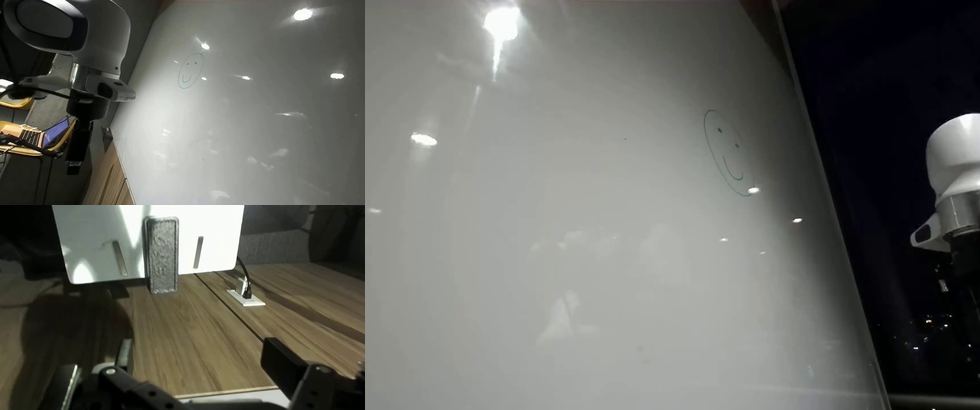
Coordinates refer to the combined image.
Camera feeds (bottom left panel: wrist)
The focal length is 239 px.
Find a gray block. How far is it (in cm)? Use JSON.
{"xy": [162, 255], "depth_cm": 39.2}
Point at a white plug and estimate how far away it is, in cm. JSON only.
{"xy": [240, 285], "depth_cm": 87.7}
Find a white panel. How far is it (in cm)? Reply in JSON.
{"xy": [91, 241], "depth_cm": 39.0}
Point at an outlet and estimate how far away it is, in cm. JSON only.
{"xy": [253, 301], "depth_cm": 83.8}
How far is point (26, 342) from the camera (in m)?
0.656
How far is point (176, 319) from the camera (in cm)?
74.6
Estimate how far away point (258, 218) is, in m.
0.458
